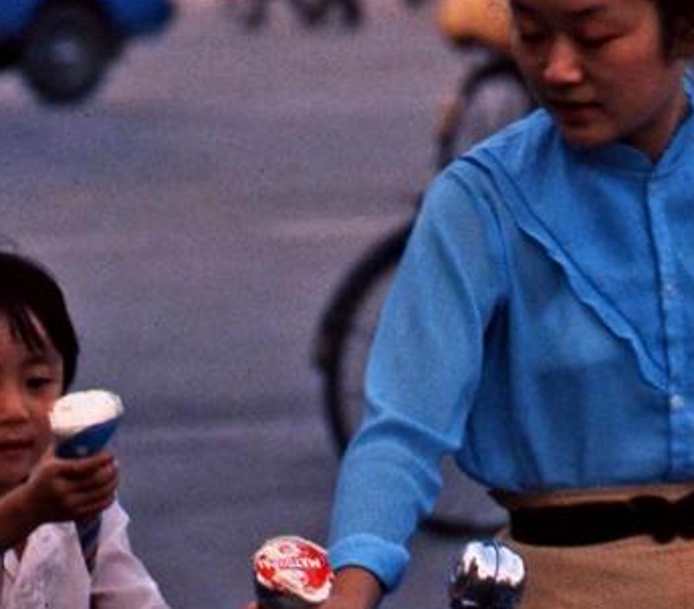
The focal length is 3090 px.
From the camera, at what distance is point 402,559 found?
9.16 ft

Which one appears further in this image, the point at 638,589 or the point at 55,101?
the point at 55,101

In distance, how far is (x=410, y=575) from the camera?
7.02 m

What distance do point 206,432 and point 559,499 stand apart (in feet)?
19.0

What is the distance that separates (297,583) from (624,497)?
25.5 inches

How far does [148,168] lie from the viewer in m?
16.3

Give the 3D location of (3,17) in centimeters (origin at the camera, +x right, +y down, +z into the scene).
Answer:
(-220, -184, 1983)

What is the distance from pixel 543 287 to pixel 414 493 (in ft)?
0.89

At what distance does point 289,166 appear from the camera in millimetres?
16330

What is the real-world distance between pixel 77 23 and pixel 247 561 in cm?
1355

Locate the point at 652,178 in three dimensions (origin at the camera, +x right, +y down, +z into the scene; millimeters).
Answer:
(301, -124, 3038)

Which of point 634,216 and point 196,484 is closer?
point 634,216

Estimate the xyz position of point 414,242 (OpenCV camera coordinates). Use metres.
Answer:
(0.07, -0.06, 3.01)

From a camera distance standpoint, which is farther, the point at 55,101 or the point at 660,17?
the point at 55,101

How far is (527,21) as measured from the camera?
290 centimetres

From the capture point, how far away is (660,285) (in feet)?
9.87

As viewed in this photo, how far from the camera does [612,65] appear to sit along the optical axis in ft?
9.54

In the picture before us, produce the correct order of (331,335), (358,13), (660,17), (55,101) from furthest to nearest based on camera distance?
1. (358,13)
2. (55,101)
3. (331,335)
4. (660,17)

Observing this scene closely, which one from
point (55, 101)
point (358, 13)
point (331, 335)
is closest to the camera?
point (331, 335)

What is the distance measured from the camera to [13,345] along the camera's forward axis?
3.28 meters

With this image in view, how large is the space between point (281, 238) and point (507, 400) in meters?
10.1

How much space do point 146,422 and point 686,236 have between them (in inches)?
237

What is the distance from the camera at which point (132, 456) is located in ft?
27.8
